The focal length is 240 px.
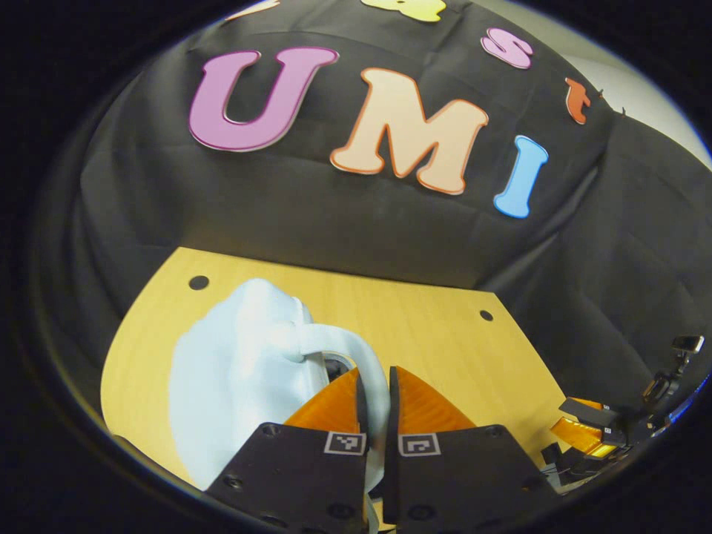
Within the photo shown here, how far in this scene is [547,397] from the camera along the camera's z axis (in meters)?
0.393

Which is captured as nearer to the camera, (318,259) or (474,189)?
(474,189)

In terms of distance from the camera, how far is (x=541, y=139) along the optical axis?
41.3cm

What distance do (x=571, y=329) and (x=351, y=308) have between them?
84.8 cm

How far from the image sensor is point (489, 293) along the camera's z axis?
2.652 feet

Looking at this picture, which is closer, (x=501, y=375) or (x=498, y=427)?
(x=498, y=427)

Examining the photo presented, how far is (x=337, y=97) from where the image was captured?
1.171ft

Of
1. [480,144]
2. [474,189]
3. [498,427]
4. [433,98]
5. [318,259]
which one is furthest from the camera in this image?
[318,259]

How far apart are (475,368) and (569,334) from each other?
551 millimetres

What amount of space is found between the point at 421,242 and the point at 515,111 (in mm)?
502

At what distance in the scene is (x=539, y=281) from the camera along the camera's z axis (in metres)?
0.774

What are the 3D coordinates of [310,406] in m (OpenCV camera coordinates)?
(-0.023, 0.071, 0.089)

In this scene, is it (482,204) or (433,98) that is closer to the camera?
(433,98)

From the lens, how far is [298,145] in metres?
0.424

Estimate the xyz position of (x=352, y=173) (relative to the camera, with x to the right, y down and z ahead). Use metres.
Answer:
(-0.012, -0.229, 0.481)

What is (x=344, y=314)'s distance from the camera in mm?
551

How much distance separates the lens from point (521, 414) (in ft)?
1.151

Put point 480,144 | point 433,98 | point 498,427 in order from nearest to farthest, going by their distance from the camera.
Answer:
point 498,427, point 433,98, point 480,144

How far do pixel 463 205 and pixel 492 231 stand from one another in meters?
0.153

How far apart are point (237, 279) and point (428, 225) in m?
0.514

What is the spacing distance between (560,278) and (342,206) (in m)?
0.873

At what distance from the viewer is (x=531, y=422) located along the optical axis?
1.072ft

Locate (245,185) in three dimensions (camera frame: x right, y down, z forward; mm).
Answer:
(-255, -209, 470)
